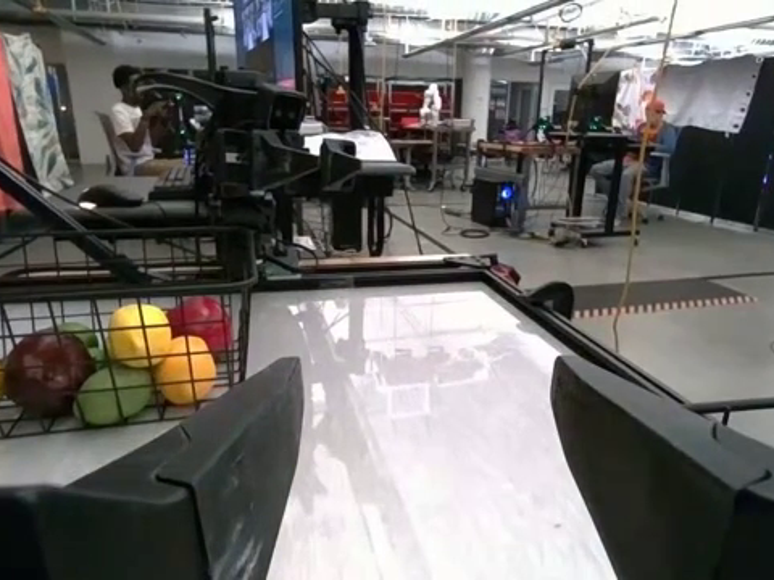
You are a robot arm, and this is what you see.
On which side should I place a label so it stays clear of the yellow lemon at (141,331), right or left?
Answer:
right
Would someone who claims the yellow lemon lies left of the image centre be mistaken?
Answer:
no
